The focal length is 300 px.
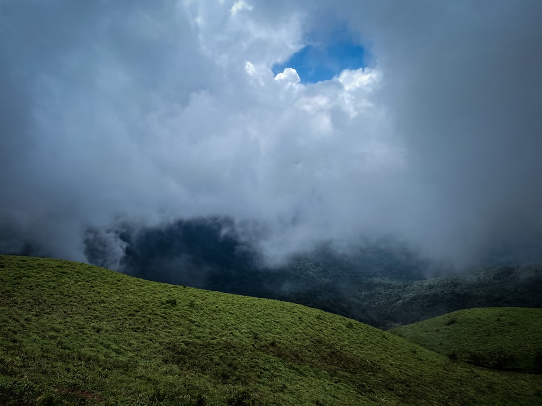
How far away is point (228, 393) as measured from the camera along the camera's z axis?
91.7ft

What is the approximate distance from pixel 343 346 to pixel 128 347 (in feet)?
113

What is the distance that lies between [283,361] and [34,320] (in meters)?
30.2

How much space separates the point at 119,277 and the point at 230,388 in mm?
37496

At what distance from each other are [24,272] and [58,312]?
1514 centimetres

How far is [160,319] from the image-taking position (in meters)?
43.5

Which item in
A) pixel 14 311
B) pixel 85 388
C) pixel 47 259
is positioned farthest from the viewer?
pixel 47 259

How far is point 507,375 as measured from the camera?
178 feet

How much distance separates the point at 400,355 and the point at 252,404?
127ft

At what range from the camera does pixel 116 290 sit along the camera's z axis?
50.2 meters

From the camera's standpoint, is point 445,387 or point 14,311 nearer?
point 14,311

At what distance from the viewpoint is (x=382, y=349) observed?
180 ft

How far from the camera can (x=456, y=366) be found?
55.0 m

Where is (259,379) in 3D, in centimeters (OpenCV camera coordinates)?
(-131, 1990, 3331)

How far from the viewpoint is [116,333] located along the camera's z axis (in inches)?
1428

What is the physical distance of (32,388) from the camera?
19469 mm

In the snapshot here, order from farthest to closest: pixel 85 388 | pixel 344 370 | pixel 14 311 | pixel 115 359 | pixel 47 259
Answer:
pixel 47 259
pixel 344 370
pixel 14 311
pixel 115 359
pixel 85 388

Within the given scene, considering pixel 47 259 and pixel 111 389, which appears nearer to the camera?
pixel 111 389

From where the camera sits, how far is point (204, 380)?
30031mm

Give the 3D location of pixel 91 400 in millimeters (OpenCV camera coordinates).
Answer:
(-12531, 13778, 20656)

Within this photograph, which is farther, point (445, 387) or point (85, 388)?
point (445, 387)

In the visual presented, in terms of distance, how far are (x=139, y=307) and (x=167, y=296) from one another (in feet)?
25.4

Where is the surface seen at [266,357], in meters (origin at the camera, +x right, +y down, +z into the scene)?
(-0.54, 20.50, 39.38)
